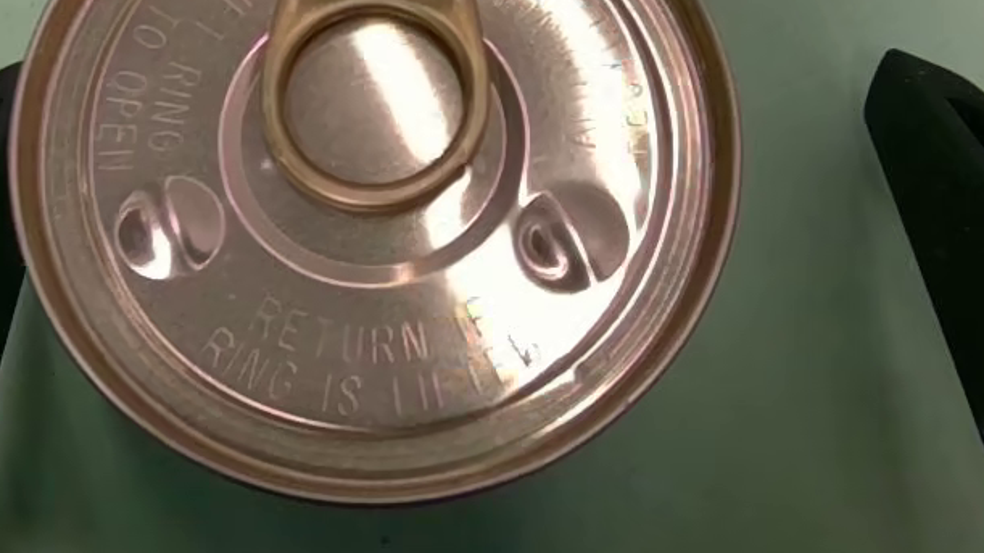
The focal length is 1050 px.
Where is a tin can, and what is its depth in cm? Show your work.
Location: (374, 153)
Endpoints: (10, 157), (738, 157)
Apparent span = 738 - 10 = 728 px
Actual span ≈ 6.6 cm
Distance from the camera = focal length · actual span / apparent span = 1050 · 6.6 / 728 = 9.5 cm
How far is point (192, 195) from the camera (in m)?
0.10
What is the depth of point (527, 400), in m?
0.09
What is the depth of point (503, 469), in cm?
8.5
